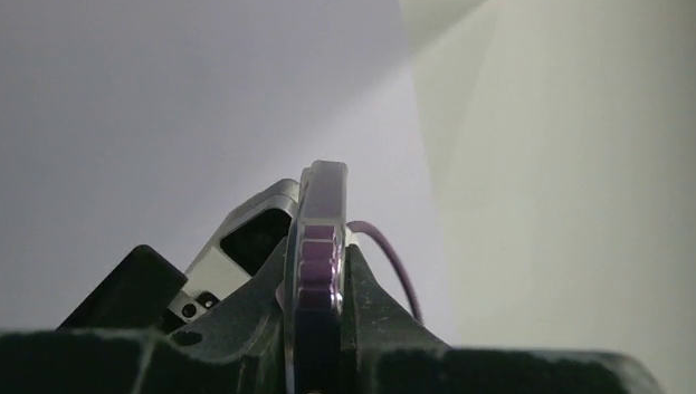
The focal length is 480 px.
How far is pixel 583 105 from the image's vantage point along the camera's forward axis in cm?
112.5

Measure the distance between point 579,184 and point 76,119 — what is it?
1023 mm

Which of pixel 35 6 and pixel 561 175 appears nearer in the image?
pixel 35 6

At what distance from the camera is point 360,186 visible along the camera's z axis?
33.50 inches

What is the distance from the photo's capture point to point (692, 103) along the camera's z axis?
1266mm

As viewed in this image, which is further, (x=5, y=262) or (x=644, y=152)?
(x=644, y=152)

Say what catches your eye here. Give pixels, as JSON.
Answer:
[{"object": "phone", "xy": [316, 258]}]

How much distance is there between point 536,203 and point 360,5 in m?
0.568

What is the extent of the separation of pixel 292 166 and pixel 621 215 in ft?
2.738

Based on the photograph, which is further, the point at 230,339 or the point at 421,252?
the point at 421,252

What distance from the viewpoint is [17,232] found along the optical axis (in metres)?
0.662

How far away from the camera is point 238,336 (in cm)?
7.7

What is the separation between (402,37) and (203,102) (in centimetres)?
39.3

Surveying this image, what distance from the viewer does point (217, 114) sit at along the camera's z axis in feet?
2.544

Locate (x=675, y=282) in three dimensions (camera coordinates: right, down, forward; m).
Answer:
(0.829, 0.218, 1.217)

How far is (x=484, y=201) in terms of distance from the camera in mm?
1012

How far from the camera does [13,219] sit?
2.171 ft

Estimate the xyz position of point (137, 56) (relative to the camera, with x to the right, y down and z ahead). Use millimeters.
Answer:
(-327, -219, 743)
